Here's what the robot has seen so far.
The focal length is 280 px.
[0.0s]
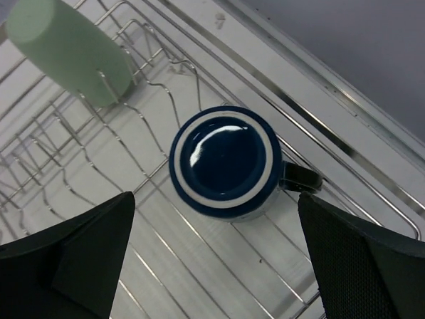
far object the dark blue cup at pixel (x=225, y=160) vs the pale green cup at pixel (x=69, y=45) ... the pale green cup
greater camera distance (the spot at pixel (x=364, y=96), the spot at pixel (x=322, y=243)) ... the spot at pixel (x=364, y=96)
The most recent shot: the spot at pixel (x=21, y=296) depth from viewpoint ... 6 cm
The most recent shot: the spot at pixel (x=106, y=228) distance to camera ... 11 cm
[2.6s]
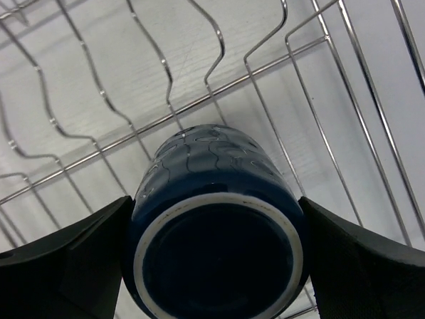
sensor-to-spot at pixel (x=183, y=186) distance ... 10 cm
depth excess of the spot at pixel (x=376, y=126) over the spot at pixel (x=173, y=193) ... 13 cm
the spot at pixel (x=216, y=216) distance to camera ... 10 cm
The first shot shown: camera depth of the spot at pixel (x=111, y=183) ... 33 cm
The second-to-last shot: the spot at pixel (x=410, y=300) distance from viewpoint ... 6 cm
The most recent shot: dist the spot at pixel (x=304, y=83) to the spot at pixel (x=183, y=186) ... 16 cm
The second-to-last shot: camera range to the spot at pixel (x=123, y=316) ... 30 cm
